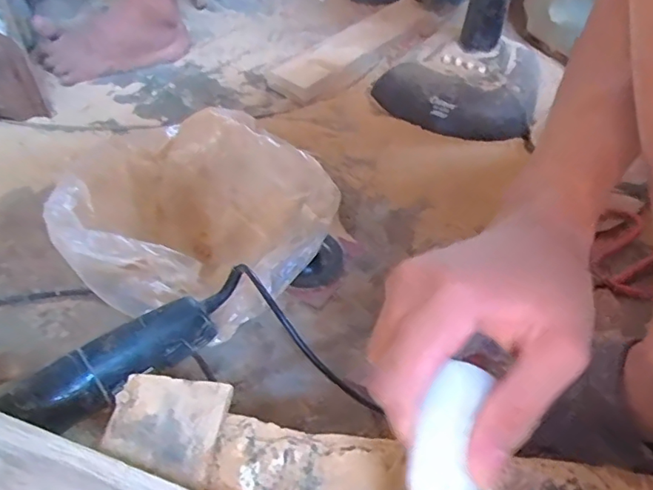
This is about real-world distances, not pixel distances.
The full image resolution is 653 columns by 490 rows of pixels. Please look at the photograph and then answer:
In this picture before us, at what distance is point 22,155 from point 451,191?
568 millimetres

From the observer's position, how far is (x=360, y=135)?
76.0cm

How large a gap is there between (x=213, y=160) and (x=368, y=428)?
331 mm

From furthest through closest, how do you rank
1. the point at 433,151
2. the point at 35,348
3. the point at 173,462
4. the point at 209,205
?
the point at 433,151 → the point at 209,205 → the point at 35,348 → the point at 173,462

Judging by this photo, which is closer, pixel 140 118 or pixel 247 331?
pixel 247 331

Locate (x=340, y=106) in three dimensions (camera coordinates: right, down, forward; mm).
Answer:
(21, -213, 809)

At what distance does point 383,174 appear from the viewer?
2.301 feet

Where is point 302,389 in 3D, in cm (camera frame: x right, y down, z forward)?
(-2.3, 13.7, 49.9)

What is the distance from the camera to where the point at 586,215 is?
27.0 cm

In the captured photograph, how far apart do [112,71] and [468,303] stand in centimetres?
79.5

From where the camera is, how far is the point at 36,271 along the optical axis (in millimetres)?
587

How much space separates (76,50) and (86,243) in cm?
49.7

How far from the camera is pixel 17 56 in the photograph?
715mm

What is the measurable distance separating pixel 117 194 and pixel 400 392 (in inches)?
17.81

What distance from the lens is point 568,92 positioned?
32.2cm

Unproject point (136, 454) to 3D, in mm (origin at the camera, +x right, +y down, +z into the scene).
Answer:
(-100, 110, 277)

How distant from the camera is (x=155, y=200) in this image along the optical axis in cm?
59.4

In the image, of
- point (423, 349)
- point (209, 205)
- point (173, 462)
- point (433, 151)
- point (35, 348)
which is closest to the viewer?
point (423, 349)

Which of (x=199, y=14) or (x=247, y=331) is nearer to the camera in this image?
(x=247, y=331)

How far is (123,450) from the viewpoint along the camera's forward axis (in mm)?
279

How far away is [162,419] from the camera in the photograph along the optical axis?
0.956 ft

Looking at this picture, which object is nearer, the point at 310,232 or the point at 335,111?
the point at 310,232

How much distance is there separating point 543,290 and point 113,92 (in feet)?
2.522
